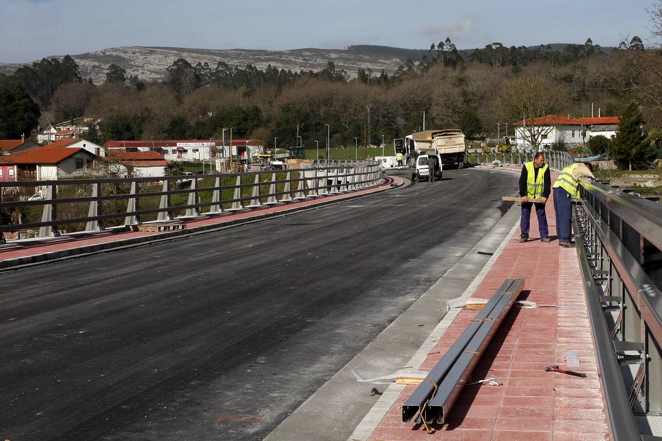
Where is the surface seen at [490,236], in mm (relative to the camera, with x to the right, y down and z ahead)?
(3568, 368, 18567)

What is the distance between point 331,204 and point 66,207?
2003 cm

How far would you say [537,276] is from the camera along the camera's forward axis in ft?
39.3

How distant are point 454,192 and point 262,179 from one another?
41181mm

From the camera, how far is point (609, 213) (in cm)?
665

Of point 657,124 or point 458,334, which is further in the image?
point 657,124

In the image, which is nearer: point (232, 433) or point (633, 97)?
point (232, 433)

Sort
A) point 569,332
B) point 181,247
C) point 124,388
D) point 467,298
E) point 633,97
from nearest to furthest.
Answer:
1. point 124,388
2. point 569,332
3. point 467,298
4. point 181,247
5. point 633,97

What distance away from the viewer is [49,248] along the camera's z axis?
15361 mm

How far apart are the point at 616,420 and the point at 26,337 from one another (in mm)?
6630

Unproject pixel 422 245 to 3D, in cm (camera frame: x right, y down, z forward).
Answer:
(184, 49, 1675)

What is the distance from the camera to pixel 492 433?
5.15 metres

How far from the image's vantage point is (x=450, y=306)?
9.54 meters

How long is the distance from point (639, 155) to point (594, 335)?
75.7 metres

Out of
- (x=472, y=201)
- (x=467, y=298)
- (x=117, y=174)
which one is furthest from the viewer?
(x=117, y=174)

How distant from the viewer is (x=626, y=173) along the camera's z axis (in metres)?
59.6

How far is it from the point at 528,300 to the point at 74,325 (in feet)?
16.8

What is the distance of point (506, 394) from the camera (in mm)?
5970

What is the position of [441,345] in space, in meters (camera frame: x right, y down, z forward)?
(1.00, 1.13, 7.55)

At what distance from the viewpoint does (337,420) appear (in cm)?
589

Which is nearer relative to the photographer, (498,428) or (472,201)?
(498,428)

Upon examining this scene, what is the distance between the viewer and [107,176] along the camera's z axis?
63067mm

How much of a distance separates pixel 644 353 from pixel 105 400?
12.9 feet
